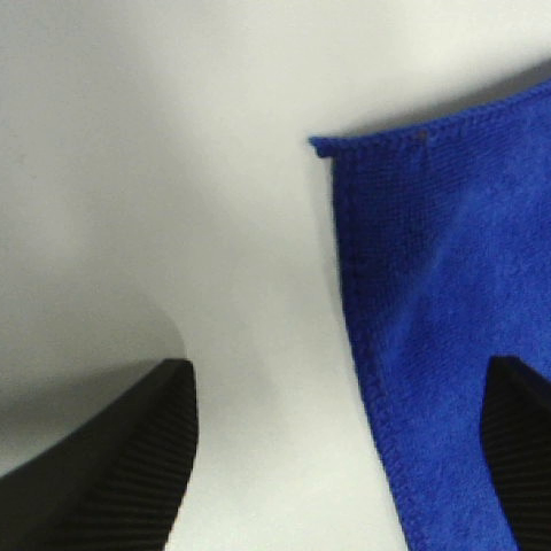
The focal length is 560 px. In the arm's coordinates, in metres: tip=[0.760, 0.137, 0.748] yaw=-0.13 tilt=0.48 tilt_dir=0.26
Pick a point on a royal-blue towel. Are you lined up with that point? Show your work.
Royal-blue towel: at (529, 226)
Spot straight below the gripper: (306, 372)
Error right in the image ≈ 0.067 m
Error up in the image ≈ 0.032 m
Image right, in the arm's axes = (cos(yaw), sin(yaw)) = (cos(-0.13), sin(-0.13)) = (0.992, -0.130)
Image up, in the arm's axes = (-sin(yaw), cos(yaw)) = (0.130, 0.992)
Move = error right · image right + error up · image up = 0.067 · (0.992, -0.130) + 0.032 · (0.130, 0.992) = (0.071, 0.023) m
New position = tip + move = (0.760, 0.137) + (0.071, 0.023) = (0.831, 0.160) m
Distance to move = √(0.071² + 0.023²) = 0.075 m
Lined up (within 0.02 m)? 0.075 ≥ 0.02, so no
